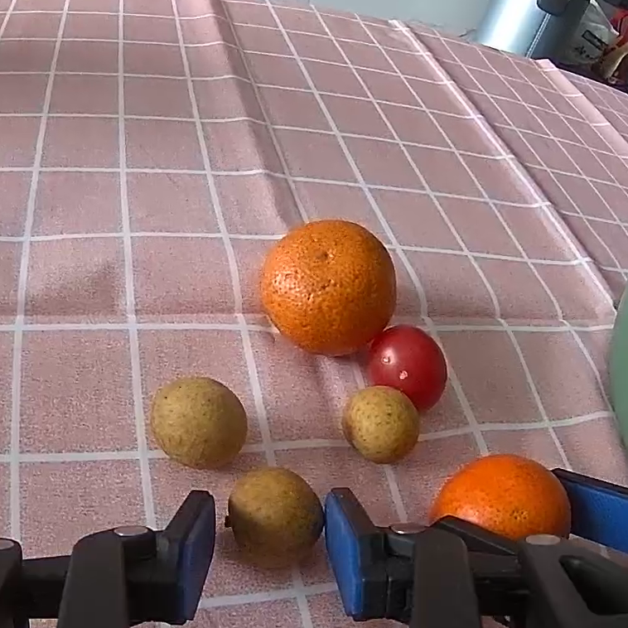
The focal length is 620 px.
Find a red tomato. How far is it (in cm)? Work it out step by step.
Pixel: (406, 368)
Opposite edges: (372, 343), (445, 385)
Span in the image = sqrt((445 - 372)^2 + (385 - 343)^2) = 84 px
True span ≈ 2.9 cm
Distance from the camera = focal length * true span / span in the image = 620 * 2.9 / 84 = 21.4 cm
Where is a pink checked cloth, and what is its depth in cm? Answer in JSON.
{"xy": [21, 219], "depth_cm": 22.4}
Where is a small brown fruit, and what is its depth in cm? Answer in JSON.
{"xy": [275, 517], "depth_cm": 14.8}
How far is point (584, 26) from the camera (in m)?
1.738
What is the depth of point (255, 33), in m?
0.382
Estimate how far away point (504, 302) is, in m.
0.260
